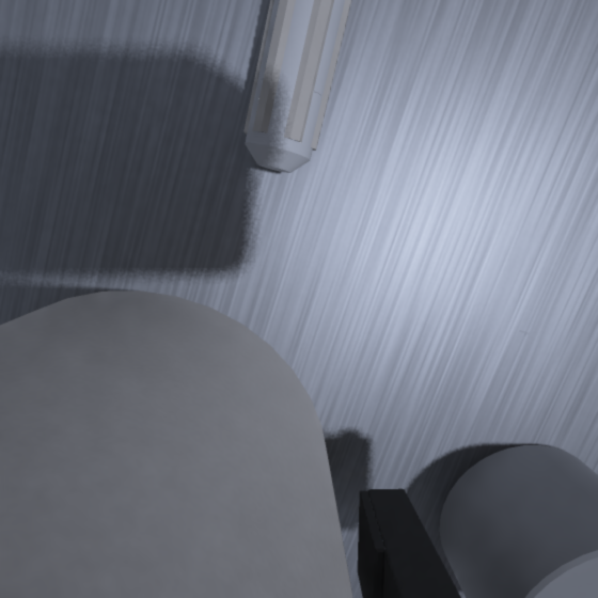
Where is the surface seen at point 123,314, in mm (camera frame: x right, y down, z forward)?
(-30, 3, 74)

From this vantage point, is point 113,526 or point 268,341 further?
point 268,341

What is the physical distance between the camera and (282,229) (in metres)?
0.091

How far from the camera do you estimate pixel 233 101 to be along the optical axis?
8.5 centimetres

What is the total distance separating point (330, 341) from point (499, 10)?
0.073 m

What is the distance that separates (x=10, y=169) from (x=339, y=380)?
8.1 cm

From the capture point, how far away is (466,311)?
3.77 inches

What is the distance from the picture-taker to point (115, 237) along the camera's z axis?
9.0 centimetres

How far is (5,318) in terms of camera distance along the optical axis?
92 mm

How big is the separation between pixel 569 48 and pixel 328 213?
57mm

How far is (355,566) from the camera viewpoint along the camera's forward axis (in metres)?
0.108

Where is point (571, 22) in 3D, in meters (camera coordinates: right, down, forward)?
(0.053, -0.054, 0.084)

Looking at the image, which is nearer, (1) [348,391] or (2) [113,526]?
(2) [113,526]

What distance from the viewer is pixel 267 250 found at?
0.091m

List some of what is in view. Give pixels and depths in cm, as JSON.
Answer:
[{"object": "cylinder", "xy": [523, 525], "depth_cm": 8.3}]

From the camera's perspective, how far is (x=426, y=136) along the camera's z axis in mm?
88

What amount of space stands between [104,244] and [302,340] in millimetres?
46
